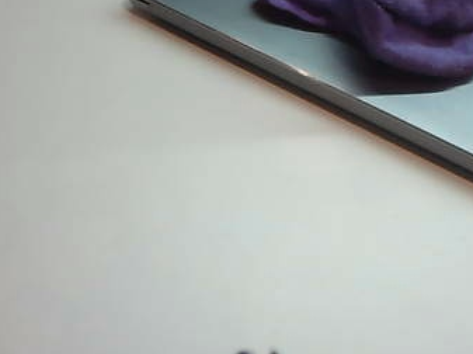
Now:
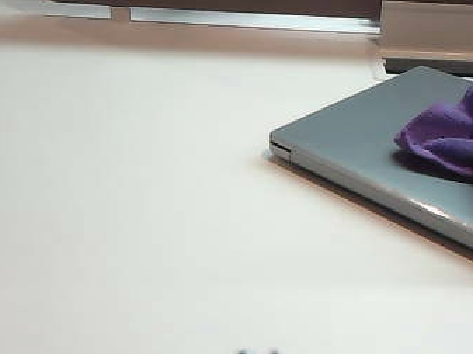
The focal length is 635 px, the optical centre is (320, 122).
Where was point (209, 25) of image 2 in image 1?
out of view
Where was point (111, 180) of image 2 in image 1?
out of view
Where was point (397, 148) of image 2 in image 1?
out of view
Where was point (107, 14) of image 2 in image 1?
out of view
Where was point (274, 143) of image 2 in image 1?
out of view
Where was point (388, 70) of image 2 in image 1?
out of view
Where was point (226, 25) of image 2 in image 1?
out of view
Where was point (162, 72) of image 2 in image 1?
out of view
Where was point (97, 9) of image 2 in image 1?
out of view
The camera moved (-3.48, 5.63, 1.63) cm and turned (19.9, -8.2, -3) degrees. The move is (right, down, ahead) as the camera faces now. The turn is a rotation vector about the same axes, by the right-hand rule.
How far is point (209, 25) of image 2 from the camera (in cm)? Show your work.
In image 1: out of view, so can't triangulate
Depth ≈ 80.7 cm
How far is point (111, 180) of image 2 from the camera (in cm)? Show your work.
In image 1: out of view, so can't triangulate
Depth ≈ 46.3 cm
